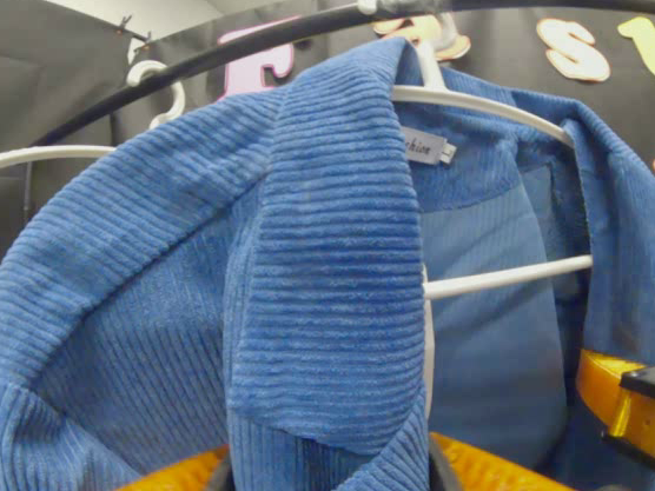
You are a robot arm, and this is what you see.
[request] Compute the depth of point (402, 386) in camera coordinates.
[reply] 9.8cm
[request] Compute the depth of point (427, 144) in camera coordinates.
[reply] 17.0cm
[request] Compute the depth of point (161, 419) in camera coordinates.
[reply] 11.6cm
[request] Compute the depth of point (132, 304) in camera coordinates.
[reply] 11.5cm
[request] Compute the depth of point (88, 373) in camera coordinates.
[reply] 10.4cm
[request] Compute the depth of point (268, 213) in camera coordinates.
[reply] 10.6cm
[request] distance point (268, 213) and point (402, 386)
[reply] 6.8cm
